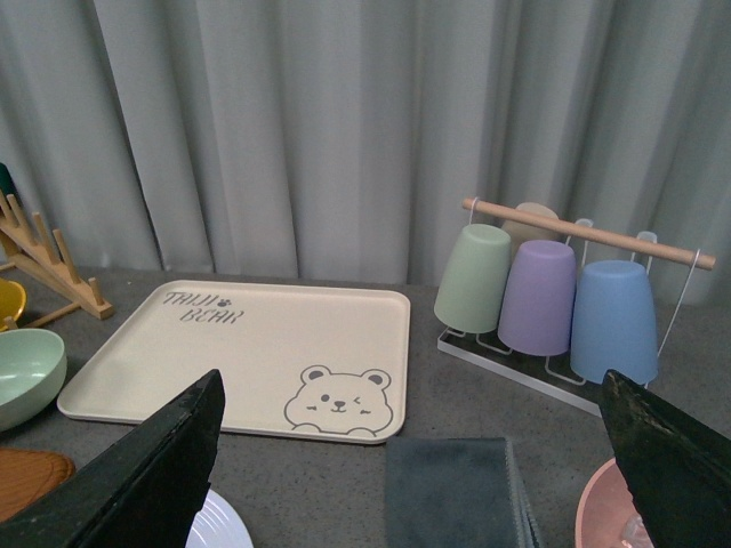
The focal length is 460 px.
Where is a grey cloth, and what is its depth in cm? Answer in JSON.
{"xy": [451, 492], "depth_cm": 38.7}
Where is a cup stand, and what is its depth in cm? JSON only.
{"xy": [523, 373], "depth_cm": 51.4}
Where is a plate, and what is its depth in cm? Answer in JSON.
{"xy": [218, 529], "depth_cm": 34.2}
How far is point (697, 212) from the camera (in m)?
0.627
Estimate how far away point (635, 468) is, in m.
0.088
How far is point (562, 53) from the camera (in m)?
0.551
